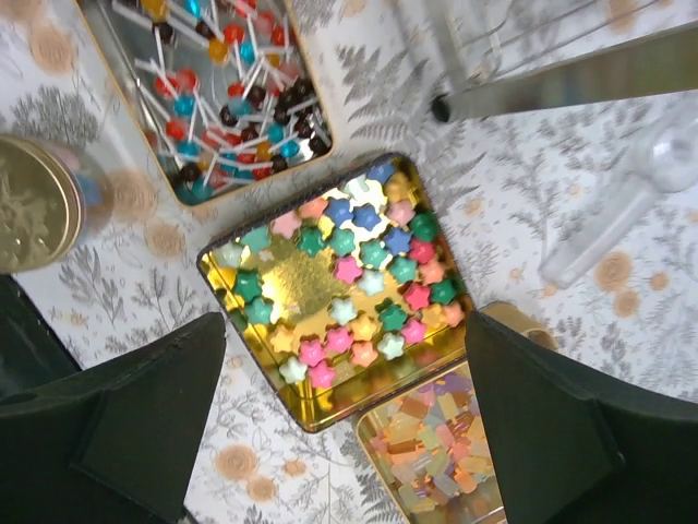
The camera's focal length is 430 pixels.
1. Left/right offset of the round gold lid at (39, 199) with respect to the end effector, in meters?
Looks like 0.184 meters to the left.
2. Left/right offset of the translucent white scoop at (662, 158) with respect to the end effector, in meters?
Looks like 0.285 meters to the right.
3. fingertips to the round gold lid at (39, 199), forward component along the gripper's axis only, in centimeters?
That'd be 11.2 centimeters.
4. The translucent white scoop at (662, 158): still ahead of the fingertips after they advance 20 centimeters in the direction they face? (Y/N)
Y
